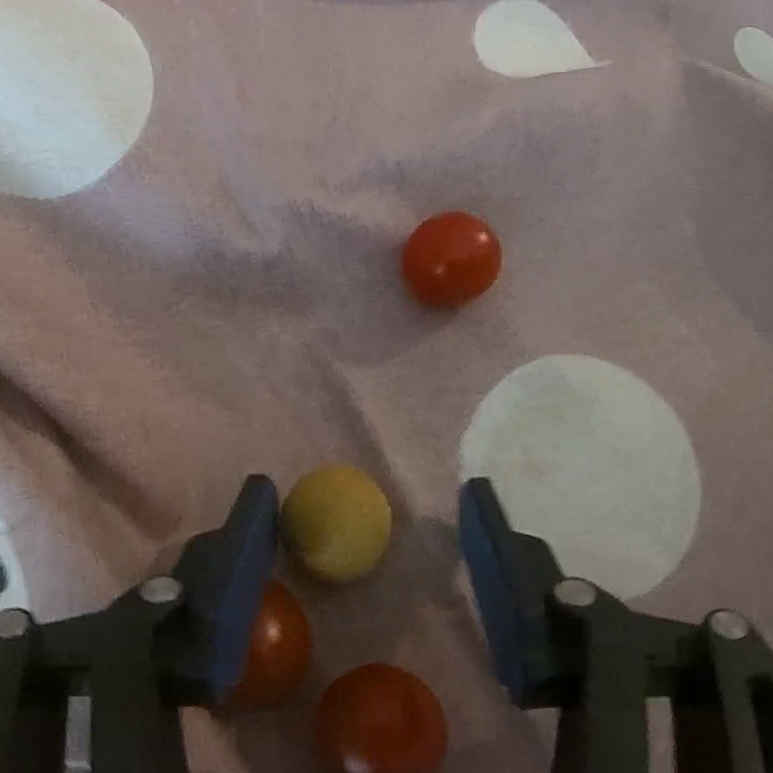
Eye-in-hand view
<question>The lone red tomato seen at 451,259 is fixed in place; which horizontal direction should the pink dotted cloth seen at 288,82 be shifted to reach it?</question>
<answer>right</answer>
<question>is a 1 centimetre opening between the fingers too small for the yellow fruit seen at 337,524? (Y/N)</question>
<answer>Y</answer>
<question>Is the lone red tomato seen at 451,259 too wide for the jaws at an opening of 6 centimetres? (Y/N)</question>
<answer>N</answer>
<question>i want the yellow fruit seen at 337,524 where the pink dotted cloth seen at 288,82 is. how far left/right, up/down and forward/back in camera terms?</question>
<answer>left by 1.9 centimetres, then up by 12.2 centimetres, then forward by 3.5 centimetres</answer>
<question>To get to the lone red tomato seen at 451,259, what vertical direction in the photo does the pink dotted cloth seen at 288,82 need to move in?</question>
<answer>down</answer>
